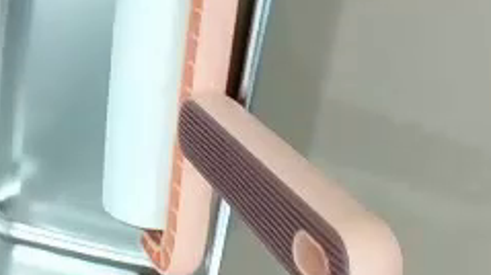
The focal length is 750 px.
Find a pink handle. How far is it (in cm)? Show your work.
Pixel: (272, 200)
Edges: (255, 235), (319, 171)
Apparent size = √((319 − 255)² + (235 − 171)²) = 91 px
Real size ≈ 2.5 cm
Distance = focal length × real size / apparent size = 750 × 2.5 / 91 = 20.6 cm
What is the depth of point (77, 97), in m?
0.317
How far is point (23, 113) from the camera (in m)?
0.321
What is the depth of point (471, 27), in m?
0.295
